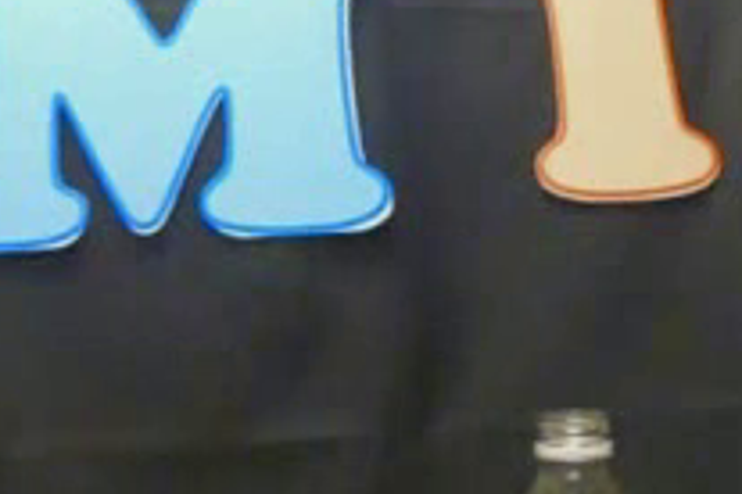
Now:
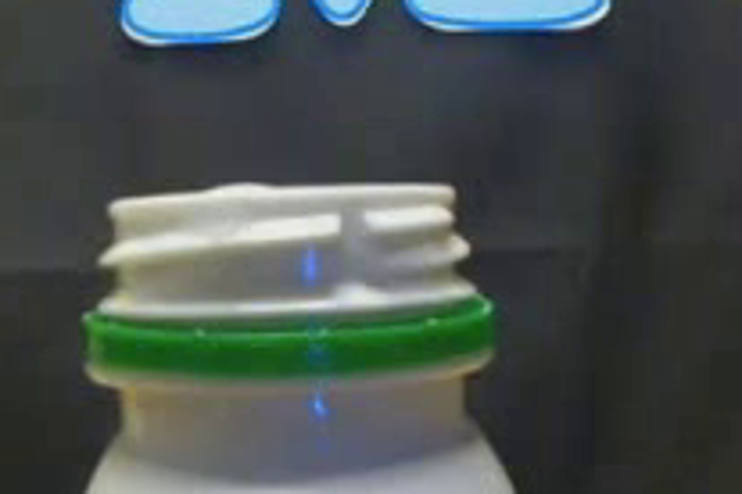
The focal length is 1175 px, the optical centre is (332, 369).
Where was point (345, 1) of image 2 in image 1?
[147, 211]
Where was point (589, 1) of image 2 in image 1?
[373, 204]
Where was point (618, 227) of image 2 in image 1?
[398, 413]
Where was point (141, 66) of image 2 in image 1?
out of view
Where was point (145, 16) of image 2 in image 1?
out of view
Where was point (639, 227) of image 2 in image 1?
[419, 412]
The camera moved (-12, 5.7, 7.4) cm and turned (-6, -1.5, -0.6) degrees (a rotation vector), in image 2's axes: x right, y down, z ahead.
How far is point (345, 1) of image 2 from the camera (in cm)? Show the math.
In image 1: (147, 211)
Lens distortion: too large to triangulate
Depth: about 74.0 cm
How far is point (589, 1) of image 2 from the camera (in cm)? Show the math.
In image 1: (373, 204)
Lens distortion: too large to triangulate
Depth: about 74.3 cm
